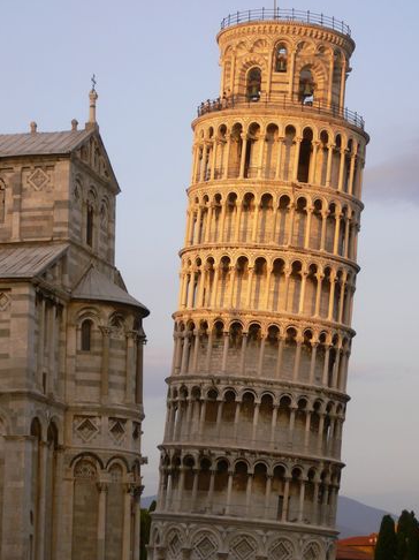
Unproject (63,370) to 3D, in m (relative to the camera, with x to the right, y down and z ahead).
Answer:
(-5.47, 3.40, 66.29)

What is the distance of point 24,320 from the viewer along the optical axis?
206 ft

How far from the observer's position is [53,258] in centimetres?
6567

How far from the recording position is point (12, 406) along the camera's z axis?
6232 cm

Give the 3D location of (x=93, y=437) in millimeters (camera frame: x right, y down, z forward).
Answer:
(-4338, 5892, 66110)

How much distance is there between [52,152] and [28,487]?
13.8 metres

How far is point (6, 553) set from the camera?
61.0 m

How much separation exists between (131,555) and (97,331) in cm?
863

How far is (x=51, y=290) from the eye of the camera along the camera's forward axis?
214ft

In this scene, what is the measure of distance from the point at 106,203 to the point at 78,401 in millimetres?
9933

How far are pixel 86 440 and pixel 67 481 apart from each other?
5.74 feet

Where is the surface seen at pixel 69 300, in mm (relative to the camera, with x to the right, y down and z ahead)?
(-5304, 765, 66950)

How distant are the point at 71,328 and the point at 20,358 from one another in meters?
4.71

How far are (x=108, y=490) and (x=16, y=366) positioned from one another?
6.62m

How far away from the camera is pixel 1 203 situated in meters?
68.9

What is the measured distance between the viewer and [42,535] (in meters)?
63.1

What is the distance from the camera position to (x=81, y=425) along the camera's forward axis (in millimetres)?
66185

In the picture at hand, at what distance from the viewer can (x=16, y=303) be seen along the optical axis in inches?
2489
